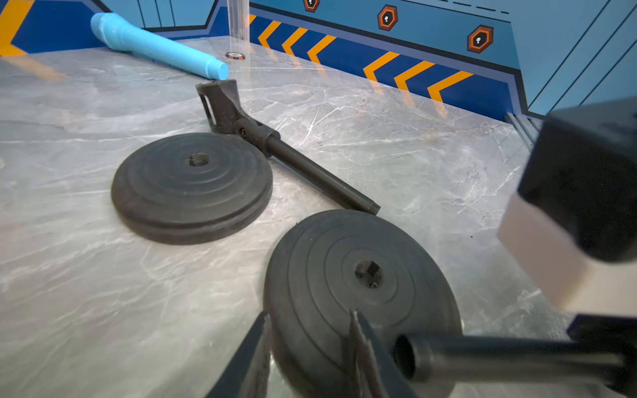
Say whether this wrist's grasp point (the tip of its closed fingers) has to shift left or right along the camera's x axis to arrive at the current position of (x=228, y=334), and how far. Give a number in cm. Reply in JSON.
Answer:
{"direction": "left", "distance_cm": 4.2}

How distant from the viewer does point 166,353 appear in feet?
0.335

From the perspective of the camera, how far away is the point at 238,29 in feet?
2.147

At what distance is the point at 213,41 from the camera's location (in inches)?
21.04

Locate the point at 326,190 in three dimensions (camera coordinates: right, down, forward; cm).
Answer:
(1.2, -0.4, 19.1)

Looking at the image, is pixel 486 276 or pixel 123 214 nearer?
pixel 123 214

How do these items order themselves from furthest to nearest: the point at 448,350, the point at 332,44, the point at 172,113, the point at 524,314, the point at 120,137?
the point at 332,44 → the point at 172,113 → the point at 120,137 → the point at 524,314 → the point at 448,350

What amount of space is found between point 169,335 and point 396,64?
0.634m

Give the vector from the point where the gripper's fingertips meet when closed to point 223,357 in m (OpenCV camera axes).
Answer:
(-0.042, 0.021, 0.010)

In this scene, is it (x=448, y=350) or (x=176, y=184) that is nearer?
(x=448, y=350)

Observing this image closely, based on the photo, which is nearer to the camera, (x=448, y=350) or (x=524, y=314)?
(x=448, y=350)

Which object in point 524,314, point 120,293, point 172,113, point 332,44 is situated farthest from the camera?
point 332,44

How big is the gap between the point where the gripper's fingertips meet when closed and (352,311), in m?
0.021

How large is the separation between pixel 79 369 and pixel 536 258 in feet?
0.571

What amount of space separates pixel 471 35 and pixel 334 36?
0.998ft

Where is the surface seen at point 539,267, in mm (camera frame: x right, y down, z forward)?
(67, 20, 65)

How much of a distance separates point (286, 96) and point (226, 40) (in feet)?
1.135

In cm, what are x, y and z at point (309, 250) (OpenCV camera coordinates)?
(-0.1, 3.1, 13.4)

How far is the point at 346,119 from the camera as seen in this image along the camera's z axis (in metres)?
0.328

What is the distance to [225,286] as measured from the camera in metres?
0.129

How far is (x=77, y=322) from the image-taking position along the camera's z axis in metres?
0.105

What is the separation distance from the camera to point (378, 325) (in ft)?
0.361

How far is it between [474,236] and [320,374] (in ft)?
0.565

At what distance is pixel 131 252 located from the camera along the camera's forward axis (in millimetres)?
134

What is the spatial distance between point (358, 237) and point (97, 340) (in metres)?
0.141

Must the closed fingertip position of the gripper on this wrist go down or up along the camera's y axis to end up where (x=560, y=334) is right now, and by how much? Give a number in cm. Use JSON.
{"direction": "down", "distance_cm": 3.3}

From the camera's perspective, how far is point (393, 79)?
1.857 feet
